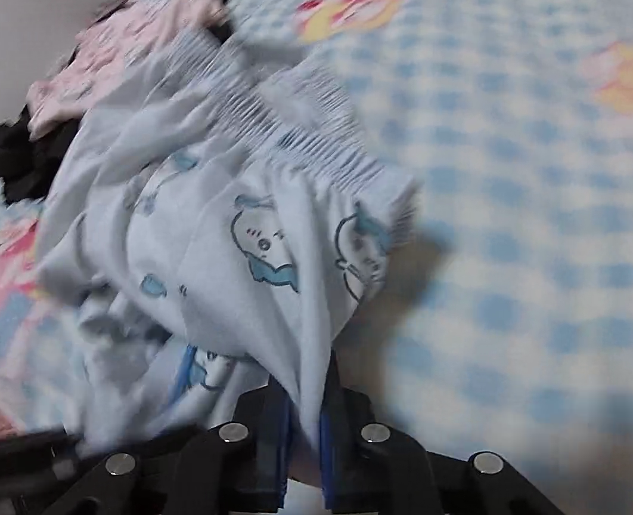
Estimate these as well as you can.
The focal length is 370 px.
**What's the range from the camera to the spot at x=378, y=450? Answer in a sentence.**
The camera is separated from the spot at x=378, y=450 by 70 millimetres.

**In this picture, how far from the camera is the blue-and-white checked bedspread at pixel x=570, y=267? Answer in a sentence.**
The distance from the camera to the blue-and-white checked bedspread at pixel x=570, y=267 comes out to 116 millimetres.

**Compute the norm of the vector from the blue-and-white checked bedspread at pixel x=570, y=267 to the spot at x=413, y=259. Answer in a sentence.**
The spot at x=413, y=259 lies at a distance from the blue-and-white checked bedspread at pixel x=570, y=267 of about 65 millimetres.

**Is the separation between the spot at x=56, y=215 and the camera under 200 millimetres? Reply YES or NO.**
YES.

